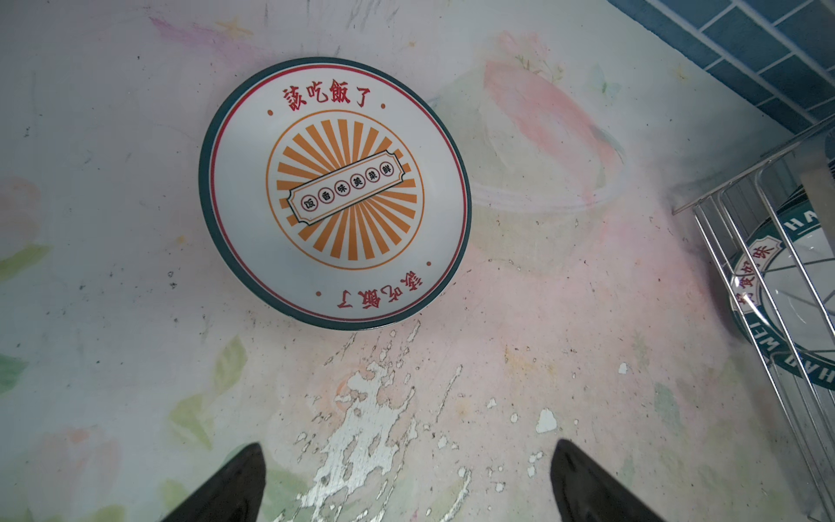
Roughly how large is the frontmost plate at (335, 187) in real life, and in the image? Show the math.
Physical span ≈ 18.3 cm
Edges: (237, 276), (432, 111)
Apparent span = √((432 − 237)² + (276 − 111)²) = 255 px
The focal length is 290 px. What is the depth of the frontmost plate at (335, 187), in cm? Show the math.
Depth = focal length × physical span ÷ apparent span = 290 × 18.3 ÷ 255 = 20.8 cm
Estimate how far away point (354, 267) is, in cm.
21.1
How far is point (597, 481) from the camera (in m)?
0.075
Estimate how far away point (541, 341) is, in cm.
25.4
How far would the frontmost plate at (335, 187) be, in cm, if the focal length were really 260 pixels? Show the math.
Depth = focal length × physical span ÷ apparent span = 260 × 18.3 ÷ 255 = 18.7 cm
